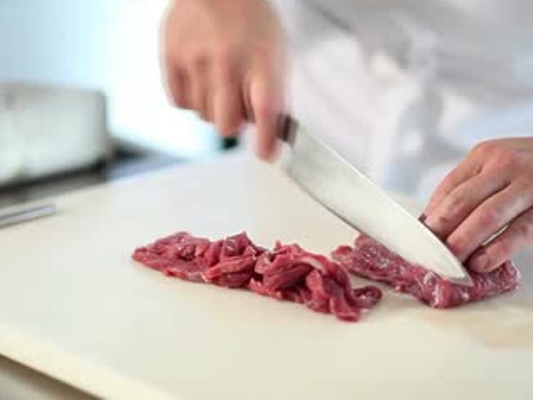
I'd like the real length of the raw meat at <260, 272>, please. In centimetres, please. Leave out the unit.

16.2

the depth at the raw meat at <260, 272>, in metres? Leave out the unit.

1.462

